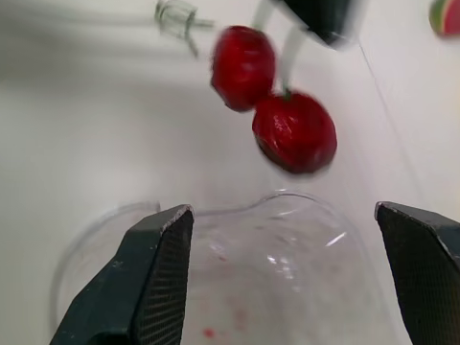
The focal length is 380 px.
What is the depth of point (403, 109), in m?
0.385
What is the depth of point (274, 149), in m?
0.115
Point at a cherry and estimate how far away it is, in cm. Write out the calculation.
Position in the image: (244, 56)
Edges: (239, 110), (248, 28)
Size in the image = √((248 − 239)² + (110 − 28)²) = 82 px
Real size ≈ 2.8 cm
Depth = focal length × real size / size in the image = 380 × 2.8 / 82 = 13.0 cm
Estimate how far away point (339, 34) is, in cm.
9.9
